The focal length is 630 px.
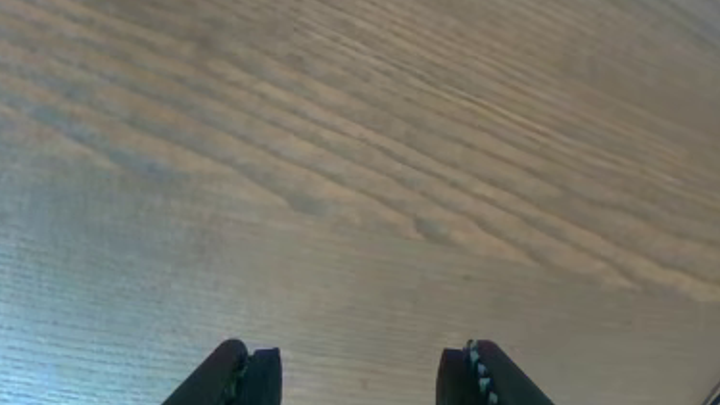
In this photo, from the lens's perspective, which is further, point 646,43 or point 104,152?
point 646,43

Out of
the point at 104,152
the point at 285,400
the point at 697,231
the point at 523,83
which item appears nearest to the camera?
the point at 104,152

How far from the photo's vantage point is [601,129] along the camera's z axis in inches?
17.09

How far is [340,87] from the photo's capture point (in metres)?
0.343

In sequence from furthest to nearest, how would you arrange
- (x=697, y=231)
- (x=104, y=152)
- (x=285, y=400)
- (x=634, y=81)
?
(x=697, y=231), (x=634, y=81), (x=285, y=400), (x=104, y=152)

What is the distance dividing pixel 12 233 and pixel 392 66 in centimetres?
21.2

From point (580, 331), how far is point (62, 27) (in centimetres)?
37.8

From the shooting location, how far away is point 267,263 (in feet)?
1.108

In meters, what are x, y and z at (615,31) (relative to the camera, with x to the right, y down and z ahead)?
(0.179, -0.120, 0.430)

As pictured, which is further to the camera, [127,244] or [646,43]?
[646,43]

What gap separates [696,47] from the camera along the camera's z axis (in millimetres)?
468

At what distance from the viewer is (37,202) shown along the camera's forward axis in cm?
28.4

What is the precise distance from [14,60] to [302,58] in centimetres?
13.7

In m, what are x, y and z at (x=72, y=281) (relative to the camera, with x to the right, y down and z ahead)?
(-0.136, 0.037, 0.296)

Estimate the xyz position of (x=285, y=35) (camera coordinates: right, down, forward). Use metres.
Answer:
(-0.040, -0.089, 0.325)

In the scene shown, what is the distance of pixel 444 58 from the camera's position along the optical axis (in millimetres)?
370

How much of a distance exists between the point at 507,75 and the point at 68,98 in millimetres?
255

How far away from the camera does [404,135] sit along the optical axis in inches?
14.34

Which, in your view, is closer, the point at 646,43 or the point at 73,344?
the point at 73,344

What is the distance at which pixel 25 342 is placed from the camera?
29.0 cm

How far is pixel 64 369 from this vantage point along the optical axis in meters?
0.300

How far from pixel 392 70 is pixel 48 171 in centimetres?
18.7

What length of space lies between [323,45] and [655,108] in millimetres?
268
